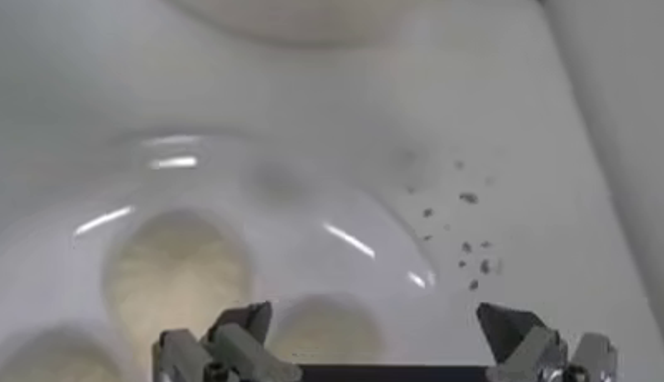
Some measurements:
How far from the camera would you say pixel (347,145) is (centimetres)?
About 39.9 centimetres
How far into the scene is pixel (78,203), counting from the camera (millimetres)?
About 321 millimetres
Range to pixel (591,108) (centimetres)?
About 48.3 centimetres
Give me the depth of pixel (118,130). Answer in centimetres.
About 35.5 centimetres
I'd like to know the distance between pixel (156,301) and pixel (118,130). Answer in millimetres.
About 114 millimetres
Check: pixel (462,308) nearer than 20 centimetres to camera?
No
